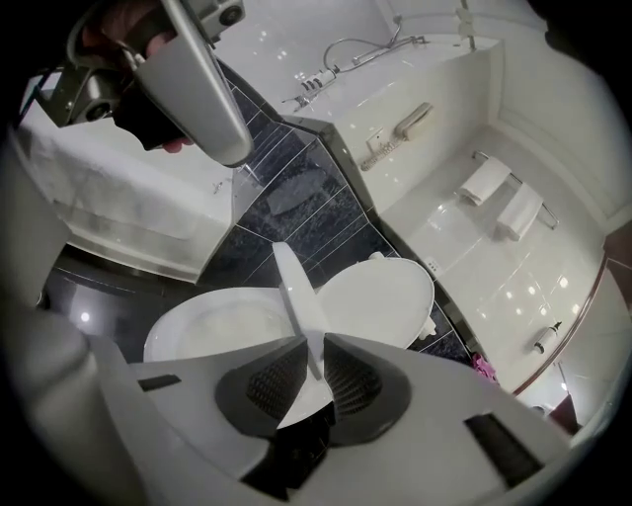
Input: How far away from the viewer does point column 240, row 281 sit?
Output: about 76.4 cm
Input: which of point column 213, row 255 and point column 252, row 377 does the camera see from farther away
Output: point column 213, row 255
Input: Is point column 351, row 170 less than 21 cm from the camera?
Output: nope
Input: How far is point column 409, row 297 to point column 351, row 170?
Output: about 51.7 cm
Input: the depth at point column 316, row 144?
Output: about 39.9 cm
Input: Compared with point column 434, row 193, is point column 409, row 297 closer to the camera?
Output: yep
Input: Let me check the distance from point column 240, row 281 to point column 252, row 377.
Output: about 82.1 cm
